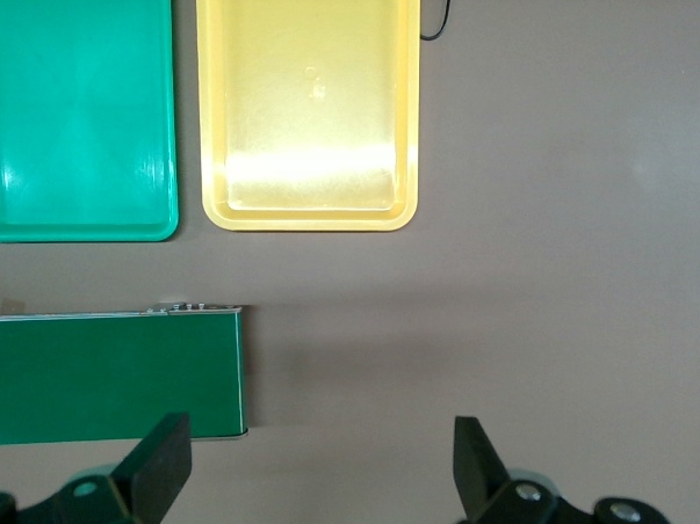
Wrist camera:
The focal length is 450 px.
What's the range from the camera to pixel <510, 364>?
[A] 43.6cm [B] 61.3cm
[B] 61.3cm
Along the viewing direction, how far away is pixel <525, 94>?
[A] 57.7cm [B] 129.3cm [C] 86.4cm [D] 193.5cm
[A] 57.7cm
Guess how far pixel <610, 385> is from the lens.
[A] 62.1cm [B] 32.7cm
[A] 62.1cm
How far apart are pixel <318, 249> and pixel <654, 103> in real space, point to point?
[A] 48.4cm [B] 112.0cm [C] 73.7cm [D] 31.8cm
[A] 48.4cm
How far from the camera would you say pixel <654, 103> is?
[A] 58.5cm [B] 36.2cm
[A] 58.5cm
